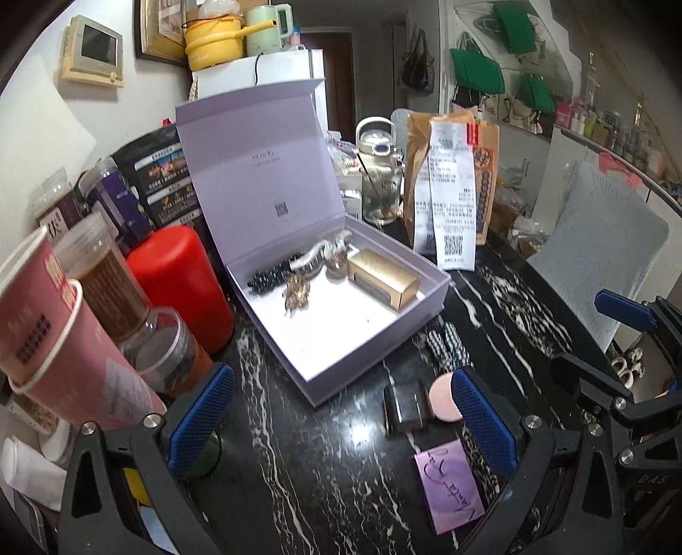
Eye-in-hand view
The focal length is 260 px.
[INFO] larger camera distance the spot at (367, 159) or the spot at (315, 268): The spot at (367, 159)
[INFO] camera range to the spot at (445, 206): 386 millimeters
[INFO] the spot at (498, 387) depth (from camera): 260 millimeters
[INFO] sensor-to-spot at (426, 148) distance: 347 millimeters
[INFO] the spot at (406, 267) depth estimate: 382 millimeters
